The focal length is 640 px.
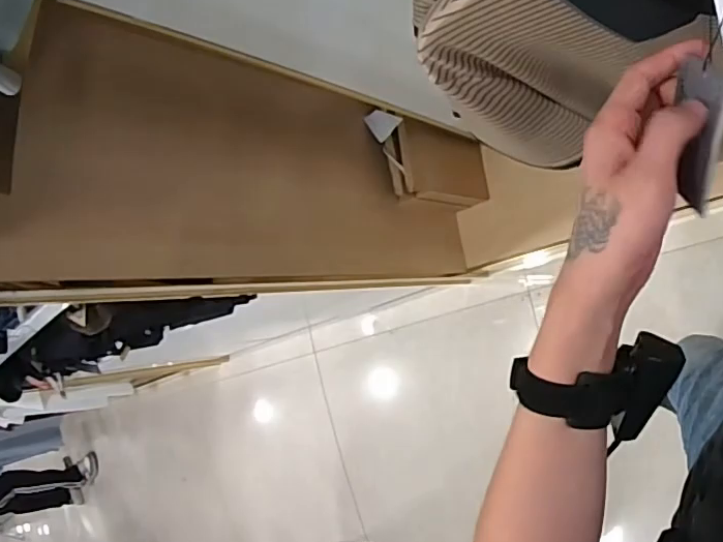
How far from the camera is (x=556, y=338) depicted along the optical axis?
0.336 meters

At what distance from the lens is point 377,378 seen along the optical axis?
1.922 metres

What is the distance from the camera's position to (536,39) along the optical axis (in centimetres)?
43.3

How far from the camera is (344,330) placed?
197.7 centimetres

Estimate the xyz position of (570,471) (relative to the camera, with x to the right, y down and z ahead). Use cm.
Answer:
(11.7, 11.9, 34.6)

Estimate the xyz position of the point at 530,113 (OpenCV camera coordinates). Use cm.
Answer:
(14.6, -14.1, 54.4)

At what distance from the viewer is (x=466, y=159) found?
4.934 feet

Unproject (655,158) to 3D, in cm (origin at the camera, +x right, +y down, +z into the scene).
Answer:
(14.5, -5.8, 29.0)

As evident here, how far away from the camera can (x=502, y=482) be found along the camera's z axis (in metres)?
0.365

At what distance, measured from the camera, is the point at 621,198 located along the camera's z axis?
0.985 ft

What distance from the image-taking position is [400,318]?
1.828 meters

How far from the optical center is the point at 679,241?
4.355 ft
